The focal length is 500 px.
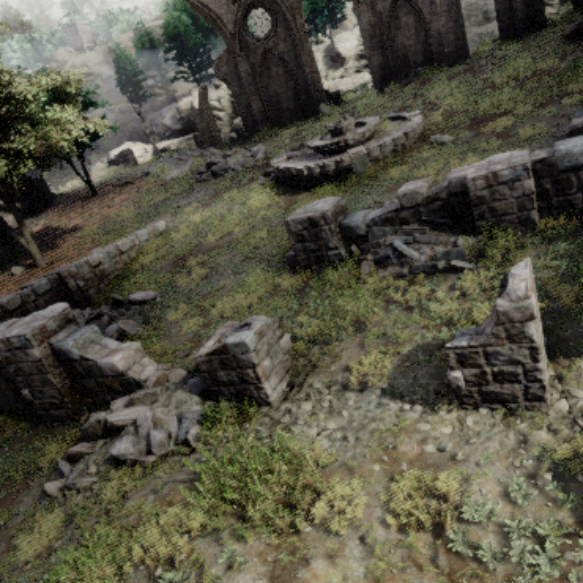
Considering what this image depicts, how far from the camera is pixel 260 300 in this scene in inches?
531

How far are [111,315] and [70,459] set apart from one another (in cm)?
595

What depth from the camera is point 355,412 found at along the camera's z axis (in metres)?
8.39

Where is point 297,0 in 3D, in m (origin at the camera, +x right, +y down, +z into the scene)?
(0.41, -16.53, 29.76)

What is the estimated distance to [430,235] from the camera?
11730 mm

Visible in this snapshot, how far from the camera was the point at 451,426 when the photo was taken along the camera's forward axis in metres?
7.46

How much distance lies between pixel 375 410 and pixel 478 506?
7.73 feet

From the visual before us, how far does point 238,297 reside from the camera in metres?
13.7

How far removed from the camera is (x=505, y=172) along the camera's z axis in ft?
34.8

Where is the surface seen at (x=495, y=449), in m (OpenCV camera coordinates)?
(2.90, 2.25, 6.89)

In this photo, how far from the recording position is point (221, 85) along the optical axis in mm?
49549

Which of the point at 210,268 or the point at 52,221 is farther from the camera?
the point at 52,221

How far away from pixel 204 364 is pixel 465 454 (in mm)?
4903

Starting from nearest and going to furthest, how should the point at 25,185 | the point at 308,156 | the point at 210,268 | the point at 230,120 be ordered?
the point at 210,268 < the point at 308,156 < the point at 25,185 < the point at 230,120

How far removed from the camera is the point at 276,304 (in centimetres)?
1265

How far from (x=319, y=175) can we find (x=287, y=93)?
1552 cm

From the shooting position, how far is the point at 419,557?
5809mm

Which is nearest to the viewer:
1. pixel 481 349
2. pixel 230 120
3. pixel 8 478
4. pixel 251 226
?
pixel 481 349

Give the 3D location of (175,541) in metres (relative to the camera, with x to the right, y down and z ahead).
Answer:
(-1.49, 3.26, 6.48)

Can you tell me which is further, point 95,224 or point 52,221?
point 52,221

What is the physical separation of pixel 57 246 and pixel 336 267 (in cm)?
1871

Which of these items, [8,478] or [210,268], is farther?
[210,268]

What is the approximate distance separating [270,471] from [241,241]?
37.3ft
